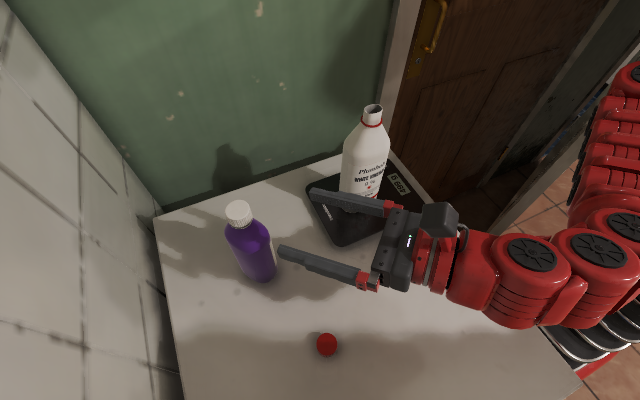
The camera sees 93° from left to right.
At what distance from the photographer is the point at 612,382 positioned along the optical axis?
1213 millimetres

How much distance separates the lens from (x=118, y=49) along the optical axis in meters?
0.522

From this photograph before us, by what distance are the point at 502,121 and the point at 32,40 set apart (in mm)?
1453

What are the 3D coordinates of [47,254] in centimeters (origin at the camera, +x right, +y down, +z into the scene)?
(-28.0, 5.6, 31.5)

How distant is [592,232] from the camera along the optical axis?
0.291m

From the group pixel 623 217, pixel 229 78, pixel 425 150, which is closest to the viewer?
pixel 623 217

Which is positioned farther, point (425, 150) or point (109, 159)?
point (425, 150)

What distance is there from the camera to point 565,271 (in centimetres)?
26.0

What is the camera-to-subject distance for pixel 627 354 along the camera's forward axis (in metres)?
1.272

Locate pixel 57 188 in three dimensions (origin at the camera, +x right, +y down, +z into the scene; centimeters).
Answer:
(-32.4, -1.4, 37.8)

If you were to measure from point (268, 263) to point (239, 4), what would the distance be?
46.2 cm

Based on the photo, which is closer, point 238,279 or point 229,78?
point 238,279

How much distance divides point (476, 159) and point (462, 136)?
283mm

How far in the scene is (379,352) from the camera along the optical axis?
0.500m

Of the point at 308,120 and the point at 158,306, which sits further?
the point at 308,120

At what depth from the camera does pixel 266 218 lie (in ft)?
2.121

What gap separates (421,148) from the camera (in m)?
1.164

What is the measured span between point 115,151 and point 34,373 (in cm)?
50.6

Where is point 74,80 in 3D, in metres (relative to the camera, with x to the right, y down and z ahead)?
(-0.424, -0.207, 0.529)

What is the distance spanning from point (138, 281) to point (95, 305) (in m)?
0.156

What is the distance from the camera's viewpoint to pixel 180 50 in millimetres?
565

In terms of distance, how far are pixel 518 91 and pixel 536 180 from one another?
345 mm

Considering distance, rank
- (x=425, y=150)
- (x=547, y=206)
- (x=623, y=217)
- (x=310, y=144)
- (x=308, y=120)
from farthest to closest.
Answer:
1. (x=547, y=206)
2. (x=425, y=150)
3. (x=310, y=144)
4. (x=308, y=120)
5. (x=623, y=217)
